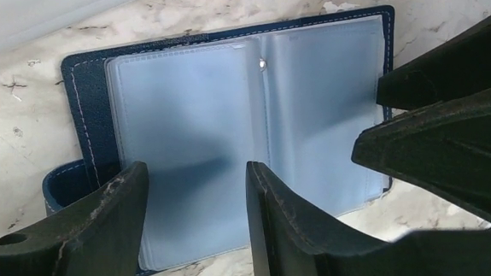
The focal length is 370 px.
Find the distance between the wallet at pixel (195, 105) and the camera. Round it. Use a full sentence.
The image puts the wallet at pixel (195, 105) at a depth of 6 inches.

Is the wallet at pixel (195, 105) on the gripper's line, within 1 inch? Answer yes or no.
yes

